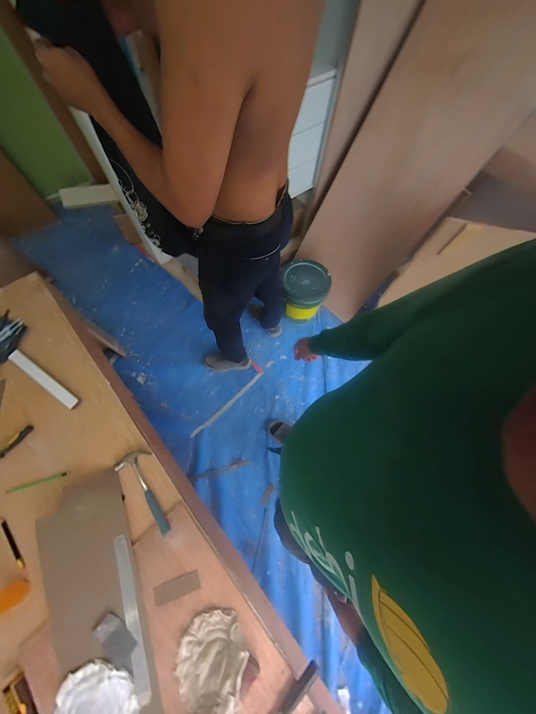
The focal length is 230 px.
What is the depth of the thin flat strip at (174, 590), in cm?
60.3
